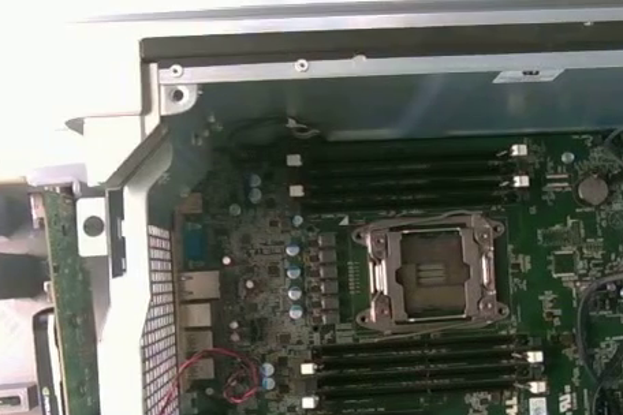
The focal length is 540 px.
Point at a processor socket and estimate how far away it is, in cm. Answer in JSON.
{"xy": [432, 264], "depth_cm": 36.0}
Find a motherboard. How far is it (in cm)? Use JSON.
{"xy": [396, 281], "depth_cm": 35.8}
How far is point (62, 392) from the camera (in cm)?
29.6
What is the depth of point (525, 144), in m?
0.351
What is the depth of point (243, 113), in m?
0.289
